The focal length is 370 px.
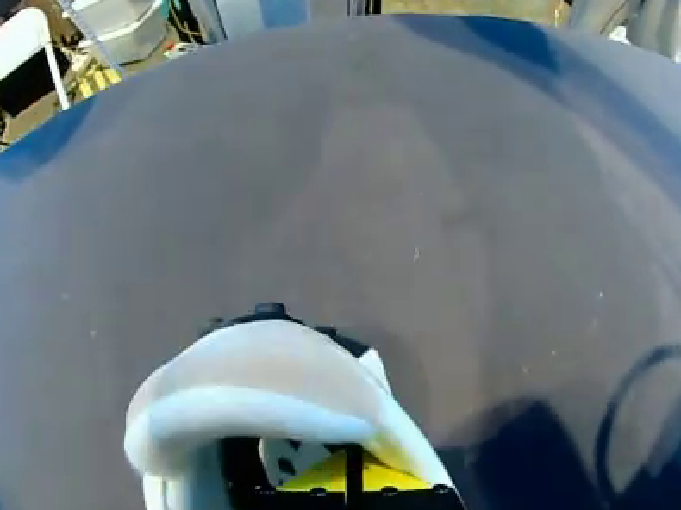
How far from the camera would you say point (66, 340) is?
18.0cm

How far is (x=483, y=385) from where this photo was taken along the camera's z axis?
16.2cm

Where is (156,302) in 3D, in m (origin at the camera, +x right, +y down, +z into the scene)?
(-0.104, 0.023, 0.186)

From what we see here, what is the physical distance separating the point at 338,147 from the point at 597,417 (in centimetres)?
22.0

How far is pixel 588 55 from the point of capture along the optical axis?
26.9 cm

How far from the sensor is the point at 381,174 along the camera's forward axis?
0.687 feet

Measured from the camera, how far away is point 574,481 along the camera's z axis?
5.39 inches

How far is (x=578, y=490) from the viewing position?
13.4 cm

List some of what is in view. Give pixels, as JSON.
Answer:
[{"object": "shoe", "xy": [261, 391]}]

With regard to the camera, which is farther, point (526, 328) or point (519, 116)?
point (519, 116)

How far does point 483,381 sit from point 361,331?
6.7 centimetres

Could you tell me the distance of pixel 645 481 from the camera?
12.9cm

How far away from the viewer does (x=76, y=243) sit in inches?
8.09

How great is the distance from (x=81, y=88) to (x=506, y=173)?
2176 mm

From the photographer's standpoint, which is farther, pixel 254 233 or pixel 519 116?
pixel 519 116

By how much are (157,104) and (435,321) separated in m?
0.26

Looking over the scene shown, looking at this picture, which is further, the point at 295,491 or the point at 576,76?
the point at 576,76

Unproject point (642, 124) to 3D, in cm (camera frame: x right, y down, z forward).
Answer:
(27.1, -13.5, 23.4)
